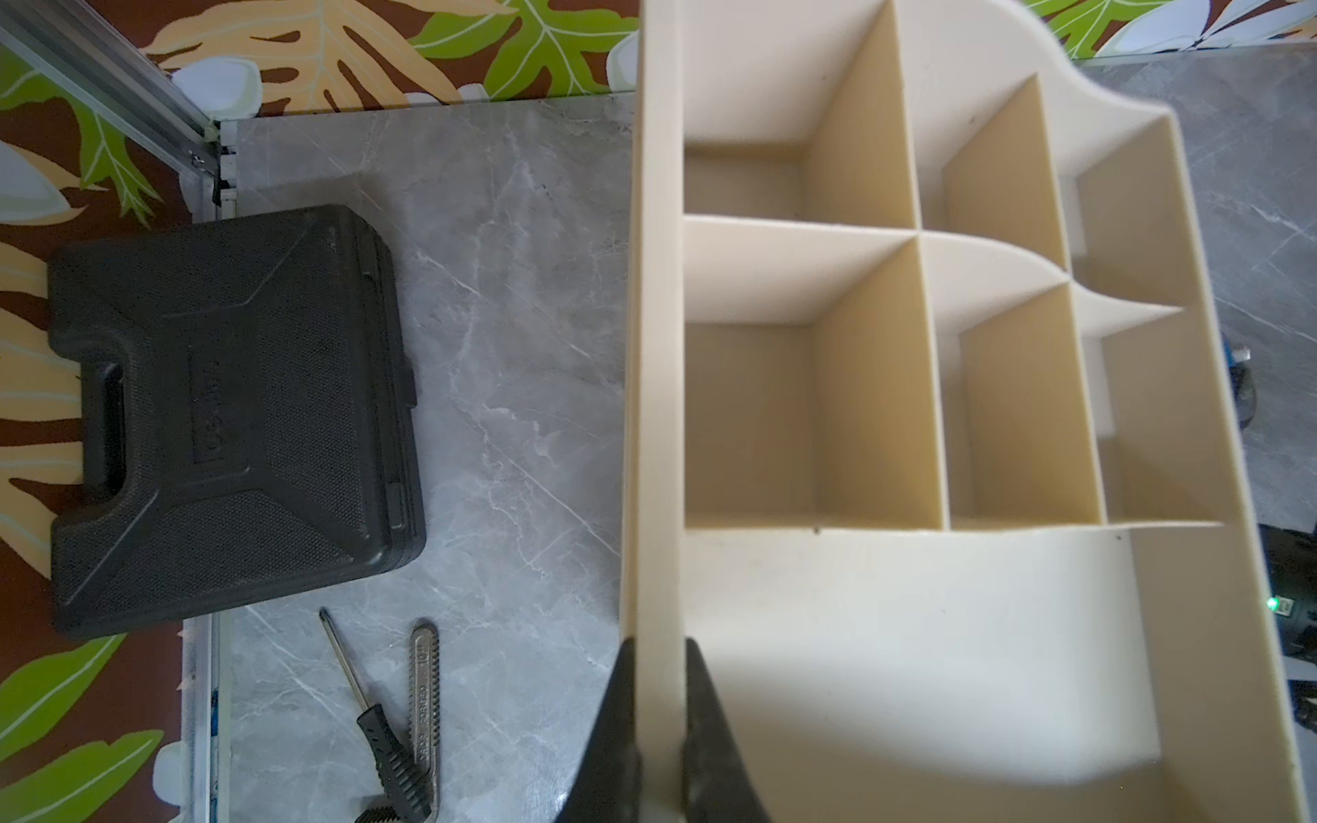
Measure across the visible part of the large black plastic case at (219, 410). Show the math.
Actual span ≈ 22.6 cm
Edge pixels: (190, 227), (250, 602)
Span in pixels = sqrt((250 - 190)^2 + (602 - 227)^2) = 380 px
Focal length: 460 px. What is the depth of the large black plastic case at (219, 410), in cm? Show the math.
Depth = focal length * actual span / span in pixels = 460 * 22.6 / 380 = 27.4 cm
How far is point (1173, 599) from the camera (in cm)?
15.6
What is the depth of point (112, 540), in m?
0.265
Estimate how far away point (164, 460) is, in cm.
27.4
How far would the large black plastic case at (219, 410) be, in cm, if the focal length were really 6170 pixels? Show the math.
Depth = focal length * actual span / span in pixels = 6170 * 22.6 / 380 = 367.0 cm
